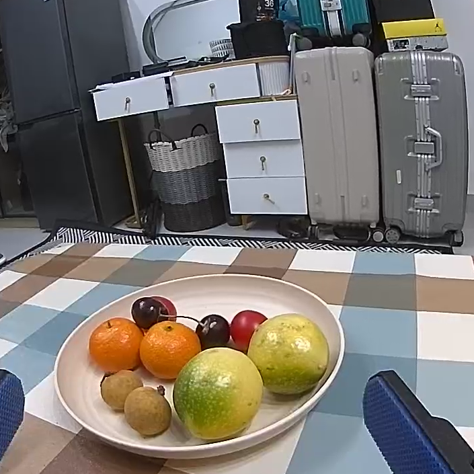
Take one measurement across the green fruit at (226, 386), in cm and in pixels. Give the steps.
Actual size ≈ 4.8 cm
Opposite edges: (182, 422), (253, 365)
Size in pixels = √((253 − 182)² + (422 − 365)²) = 91 px
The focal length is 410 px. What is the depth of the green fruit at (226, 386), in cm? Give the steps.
Depth = focal length × actual size ÷ size in pixels = 410 × 4.8 ÷ 91 = 21.6 cm
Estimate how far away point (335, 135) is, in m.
1.505
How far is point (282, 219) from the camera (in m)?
1.823
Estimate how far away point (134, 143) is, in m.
2.191
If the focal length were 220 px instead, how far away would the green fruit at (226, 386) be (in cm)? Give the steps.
Depth = focal length × actual size ÷ size in pixels = 220 × 4.8 ÷ 91 = 11.6 cm
